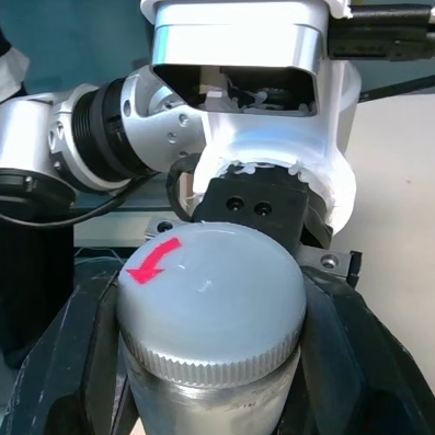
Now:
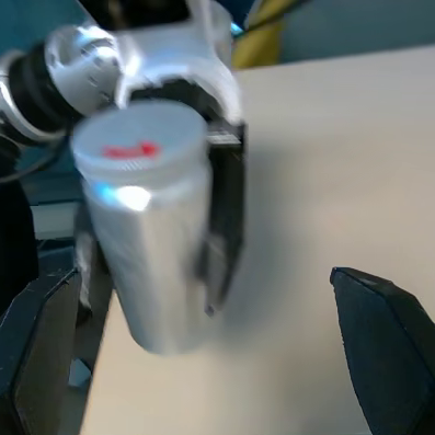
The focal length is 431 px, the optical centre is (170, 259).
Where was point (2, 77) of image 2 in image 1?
[66, 114]
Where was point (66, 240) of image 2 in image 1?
[103, 250]
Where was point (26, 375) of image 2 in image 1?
on the gripper
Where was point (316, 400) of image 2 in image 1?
out of view
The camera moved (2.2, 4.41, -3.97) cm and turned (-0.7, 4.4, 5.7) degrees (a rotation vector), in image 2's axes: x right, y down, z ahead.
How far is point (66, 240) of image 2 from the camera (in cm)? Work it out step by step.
Same point in image 1: (103, 250)
Lens distortion: small
Corrected for the turn = (103, 250) rotated by (0.7, -4.4, -5.7) degrees = (68, 253)
Parallax in y = 253 - 240 = 13 px
Pixels from centre = 253 - 259 = -6 px
Depth = (focal length · move down - pixels from centre · move ahead) / parallax = (431 · 4.41 - (-6) · (-3.97)) / 13 = (1900.71 - 23.82) / 13 = 1876.89 / 13 = 144.4 cm
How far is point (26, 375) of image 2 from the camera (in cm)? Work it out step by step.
Same point in image 1: it moves with the camera, so can't triangulate
Estimated depth ≈ 8.4 cm
